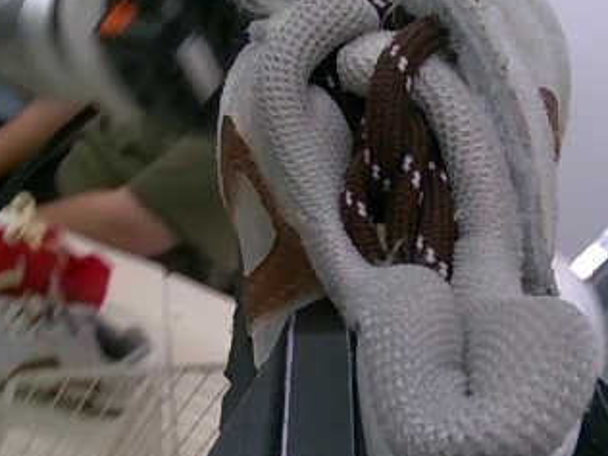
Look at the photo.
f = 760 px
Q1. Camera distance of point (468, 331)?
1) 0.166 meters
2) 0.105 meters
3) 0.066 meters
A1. 3) 0.066 meters

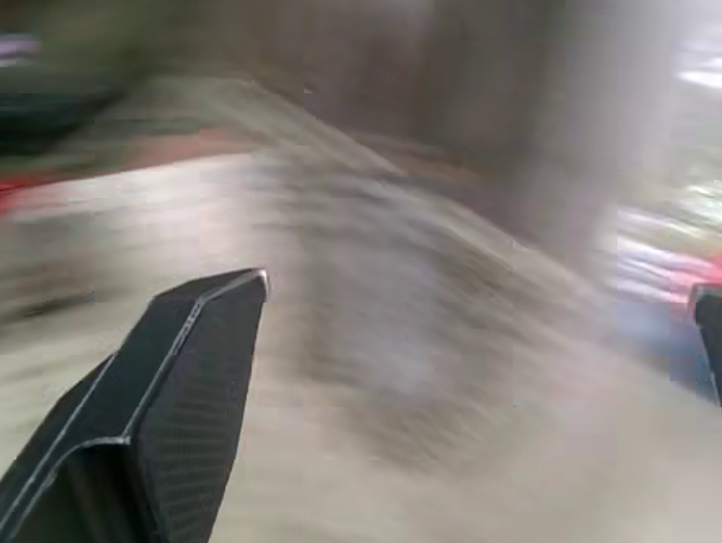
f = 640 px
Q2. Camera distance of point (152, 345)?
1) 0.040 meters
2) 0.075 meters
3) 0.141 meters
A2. 2) 0.075 meters

